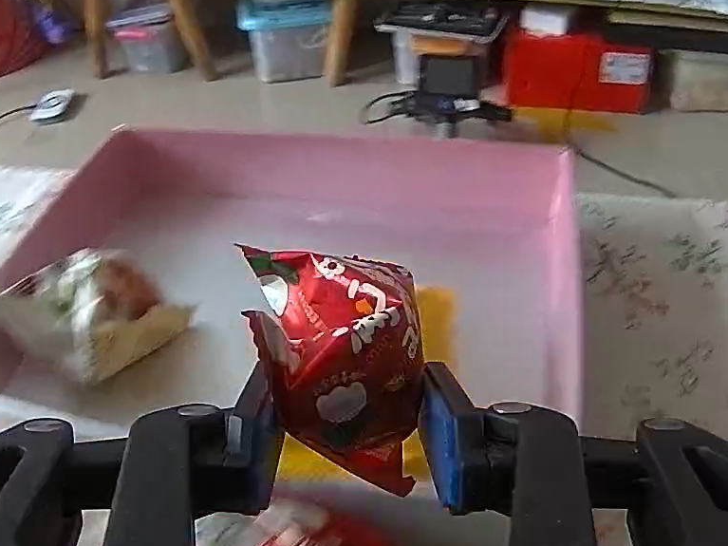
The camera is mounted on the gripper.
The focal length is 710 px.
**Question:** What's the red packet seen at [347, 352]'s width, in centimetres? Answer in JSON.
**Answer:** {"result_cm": 2.9}

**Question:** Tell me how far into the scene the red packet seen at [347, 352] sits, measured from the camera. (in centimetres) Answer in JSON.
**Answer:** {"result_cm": 12.4}

